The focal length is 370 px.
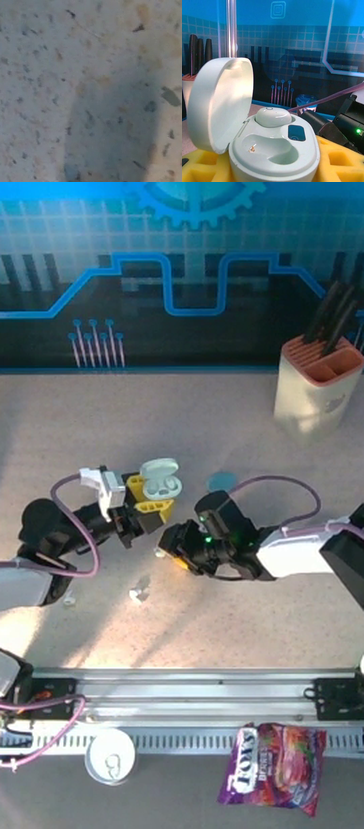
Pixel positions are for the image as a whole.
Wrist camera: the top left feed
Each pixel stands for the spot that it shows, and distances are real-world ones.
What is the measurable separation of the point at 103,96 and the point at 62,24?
0.072 ft

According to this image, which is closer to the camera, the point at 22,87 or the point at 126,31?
the point at 126,31

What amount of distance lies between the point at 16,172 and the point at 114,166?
2.13 inches

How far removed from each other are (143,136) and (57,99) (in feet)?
0.10

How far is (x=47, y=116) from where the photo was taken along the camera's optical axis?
113 mm

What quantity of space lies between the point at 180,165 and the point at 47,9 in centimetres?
5.4

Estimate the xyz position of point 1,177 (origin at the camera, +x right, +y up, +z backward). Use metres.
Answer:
(-0.037, -0.036, -0.146)

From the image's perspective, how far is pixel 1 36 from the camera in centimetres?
12.2

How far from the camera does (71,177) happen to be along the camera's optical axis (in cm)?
11.0

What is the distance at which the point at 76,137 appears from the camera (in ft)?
0.34

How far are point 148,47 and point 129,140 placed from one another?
23 millimetres

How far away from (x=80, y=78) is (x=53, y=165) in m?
0.03

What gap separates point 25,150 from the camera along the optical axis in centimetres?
12.7

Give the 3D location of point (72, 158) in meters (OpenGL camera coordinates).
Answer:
(-0.005, -0.020, -0.108)

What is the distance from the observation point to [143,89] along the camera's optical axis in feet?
0.27

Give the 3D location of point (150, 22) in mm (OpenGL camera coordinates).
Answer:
(12, 14, -79)

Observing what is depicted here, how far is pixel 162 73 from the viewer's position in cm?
7.9

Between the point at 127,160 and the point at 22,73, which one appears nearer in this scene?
the point at 127,160

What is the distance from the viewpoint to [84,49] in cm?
9.5

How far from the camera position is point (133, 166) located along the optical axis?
3.56 inches
